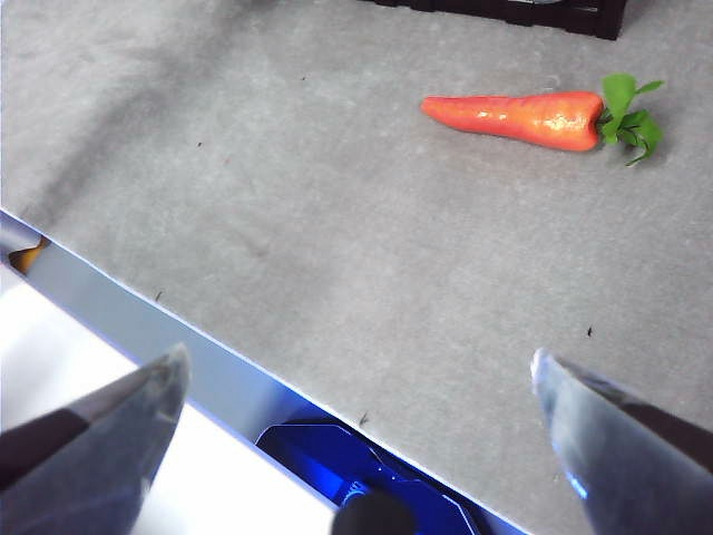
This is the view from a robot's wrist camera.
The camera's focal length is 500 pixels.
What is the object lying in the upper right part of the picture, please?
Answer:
It is a carrot with leaves at one end, and it looks like a toy or artificial one.
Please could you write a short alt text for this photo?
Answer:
A gripper's two fingers reach over a grey surface on which an orange carrot with green leaves is lying.
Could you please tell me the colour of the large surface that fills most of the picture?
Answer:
The large surface is grey.
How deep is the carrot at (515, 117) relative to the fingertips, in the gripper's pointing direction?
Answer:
27.2 centimeters.
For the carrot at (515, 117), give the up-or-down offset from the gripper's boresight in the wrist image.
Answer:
Up by 4.0 centimeters.
